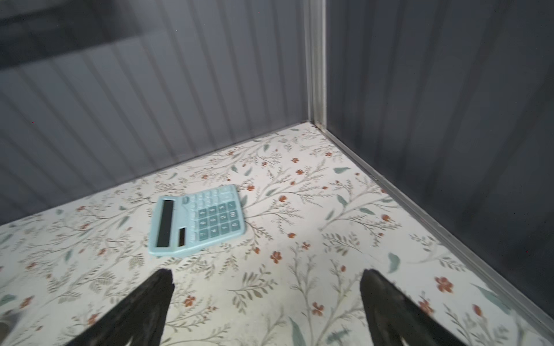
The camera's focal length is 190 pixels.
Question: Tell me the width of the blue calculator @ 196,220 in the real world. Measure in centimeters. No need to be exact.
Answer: I'd estimate 15 centimeters.

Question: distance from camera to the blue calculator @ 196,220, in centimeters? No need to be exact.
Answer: I'd estimate 33 centimeters.

